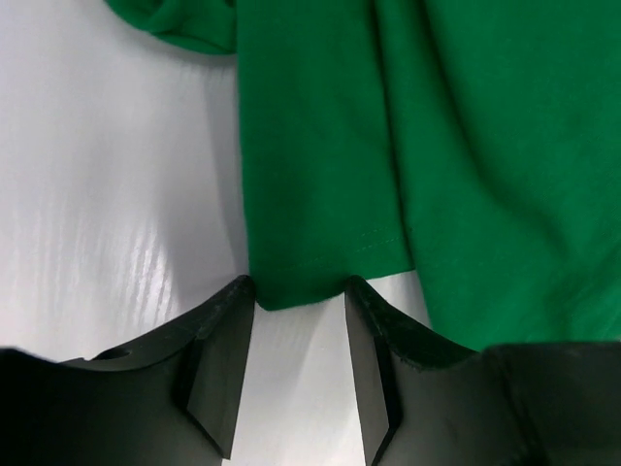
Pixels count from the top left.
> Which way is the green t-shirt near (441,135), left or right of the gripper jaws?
It's right for the green t-shirt near (441,135).
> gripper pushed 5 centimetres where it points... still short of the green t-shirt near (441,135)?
no
